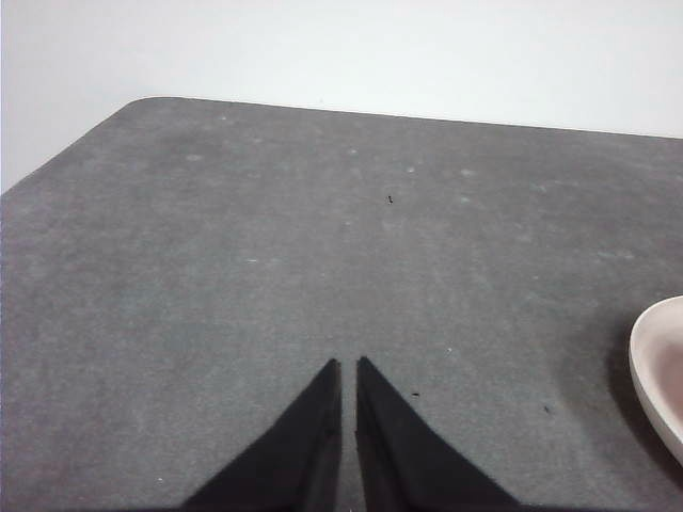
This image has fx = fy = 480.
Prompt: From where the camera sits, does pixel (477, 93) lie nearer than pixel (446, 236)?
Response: no

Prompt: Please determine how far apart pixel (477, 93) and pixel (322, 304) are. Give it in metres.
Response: 0.50 m

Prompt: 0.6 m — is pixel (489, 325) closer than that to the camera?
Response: yes

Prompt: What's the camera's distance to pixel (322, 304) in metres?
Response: 0.33 m

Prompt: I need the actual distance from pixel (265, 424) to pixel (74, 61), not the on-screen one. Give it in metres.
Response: 0.64 m

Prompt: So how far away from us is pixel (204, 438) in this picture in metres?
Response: 0.24 m

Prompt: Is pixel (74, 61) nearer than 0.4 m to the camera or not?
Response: no

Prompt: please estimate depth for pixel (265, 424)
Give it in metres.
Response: 0.25 m

